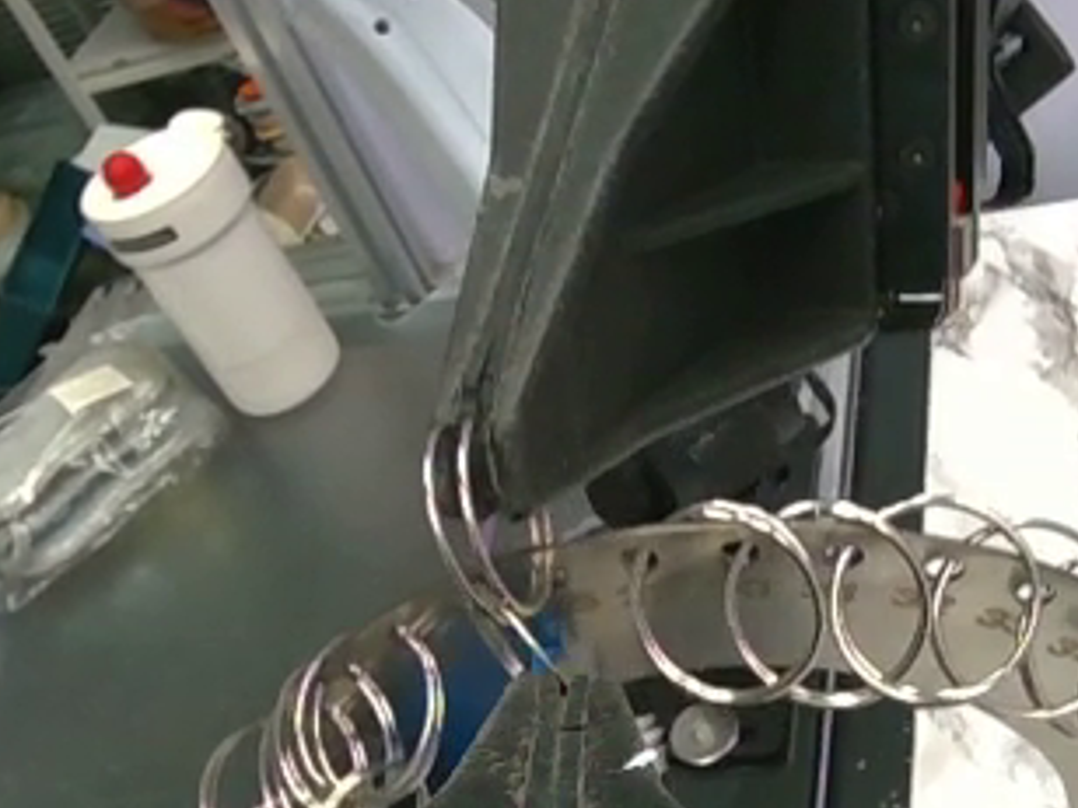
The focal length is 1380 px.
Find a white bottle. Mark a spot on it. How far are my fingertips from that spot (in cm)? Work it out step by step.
Where the fingertips would meet: at (568, 703), depth ~ 14.9 cm
White bottle: at (169, 208), depth ~ 73.3 cm
Forward = object depth - fingertip depth = 73.3 - 14.9 = 58.4 cm
Right of the fingertips ~ -23.7 cm
Down from the fingertips ~ -18.7 cm
Straight-line distance = sqrt(forward**2 + right**2 + down**2) = sqrt(58.4**2 + (-23.7)**2 + (-18.7)**2) = 65.7 cm
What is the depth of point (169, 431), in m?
0.818
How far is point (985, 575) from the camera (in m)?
0.157
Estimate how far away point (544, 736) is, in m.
0.122
